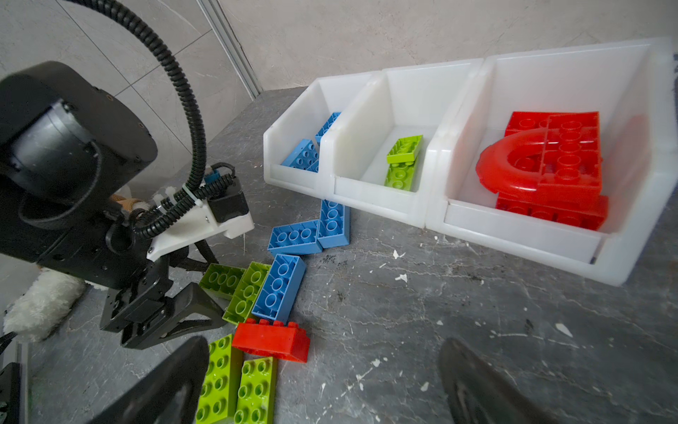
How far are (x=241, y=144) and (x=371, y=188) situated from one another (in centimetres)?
40.8

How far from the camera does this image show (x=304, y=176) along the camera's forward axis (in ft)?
1.01

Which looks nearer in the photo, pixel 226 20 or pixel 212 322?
pixel 212 322

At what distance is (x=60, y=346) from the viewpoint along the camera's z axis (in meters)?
0.36

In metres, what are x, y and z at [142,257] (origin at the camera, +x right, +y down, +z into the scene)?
(-0.156, 0.036, 0.204)

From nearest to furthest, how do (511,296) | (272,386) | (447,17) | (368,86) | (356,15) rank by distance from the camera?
(511,296)
(272,386)
(368,86)
(447,17)
(356,15)

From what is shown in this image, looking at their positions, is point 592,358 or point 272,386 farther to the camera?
point 272,386

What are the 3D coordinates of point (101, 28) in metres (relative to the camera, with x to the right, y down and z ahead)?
(-0.476, -0.369, 0.508)

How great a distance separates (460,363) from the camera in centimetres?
7.8

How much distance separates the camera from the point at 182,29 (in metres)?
0.61

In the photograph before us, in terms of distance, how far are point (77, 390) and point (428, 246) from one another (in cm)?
44.8

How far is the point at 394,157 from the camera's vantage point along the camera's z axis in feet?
0.91

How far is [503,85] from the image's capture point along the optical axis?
0.25 meters

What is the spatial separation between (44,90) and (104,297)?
39.5 centimetres

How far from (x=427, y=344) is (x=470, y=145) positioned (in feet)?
0.58

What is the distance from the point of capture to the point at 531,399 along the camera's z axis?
0.15 meters

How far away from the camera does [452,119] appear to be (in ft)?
0.70

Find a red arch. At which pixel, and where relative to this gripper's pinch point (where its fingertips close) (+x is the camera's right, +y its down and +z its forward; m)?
(514, 157), offset (0.180, -0.098, 0.129)
